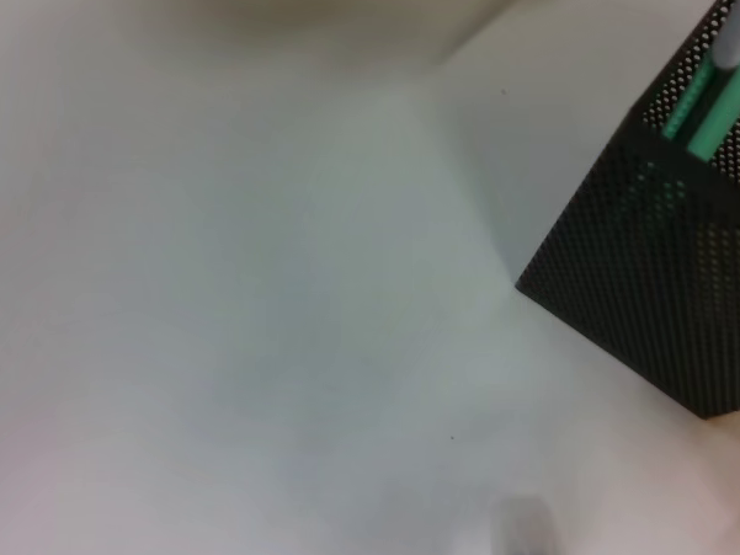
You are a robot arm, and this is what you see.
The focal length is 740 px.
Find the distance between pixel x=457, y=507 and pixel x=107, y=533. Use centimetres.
10.2
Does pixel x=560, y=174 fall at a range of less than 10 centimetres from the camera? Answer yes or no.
No.
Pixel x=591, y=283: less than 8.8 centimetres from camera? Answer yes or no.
No.
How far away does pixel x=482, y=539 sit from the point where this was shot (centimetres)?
21.8
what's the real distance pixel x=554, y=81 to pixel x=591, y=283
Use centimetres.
9.3
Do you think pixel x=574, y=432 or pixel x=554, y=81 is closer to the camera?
pixel x=574, y=432
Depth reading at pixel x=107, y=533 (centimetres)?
21.9
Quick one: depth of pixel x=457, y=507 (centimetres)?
22.1
